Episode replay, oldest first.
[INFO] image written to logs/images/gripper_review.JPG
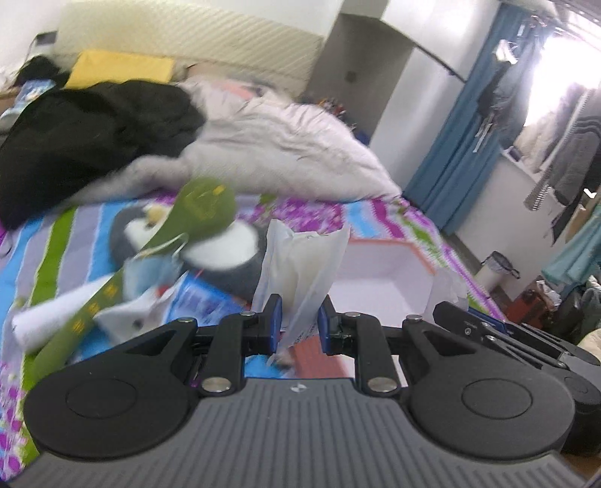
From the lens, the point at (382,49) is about 169 centimeters away.
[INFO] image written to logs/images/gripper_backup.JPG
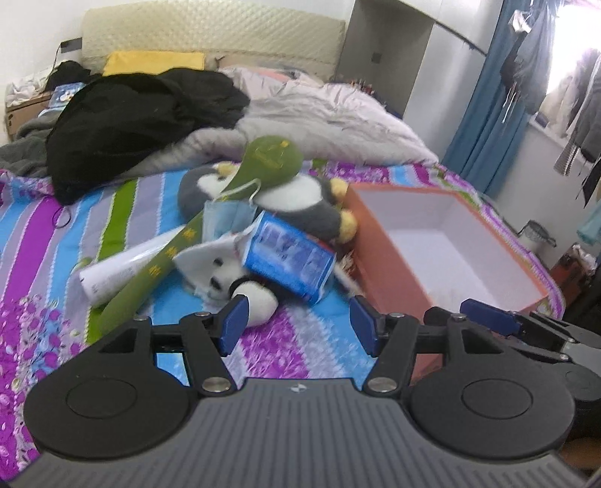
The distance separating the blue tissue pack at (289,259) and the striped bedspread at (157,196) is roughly 32 centimeters.
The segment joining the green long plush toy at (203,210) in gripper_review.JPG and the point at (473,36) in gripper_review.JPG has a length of 241 centimeters.
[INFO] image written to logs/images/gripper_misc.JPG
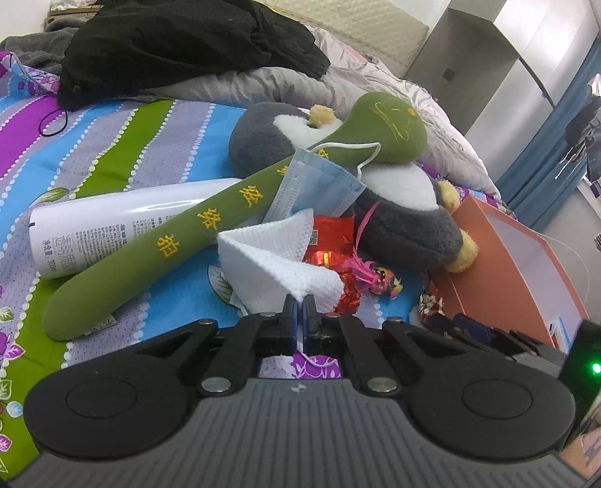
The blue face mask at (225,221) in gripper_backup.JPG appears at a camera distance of 42 centimeters.
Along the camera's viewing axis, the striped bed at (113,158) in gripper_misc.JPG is 26 centimeters out.
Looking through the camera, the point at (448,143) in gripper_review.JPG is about 211 centimeters away.
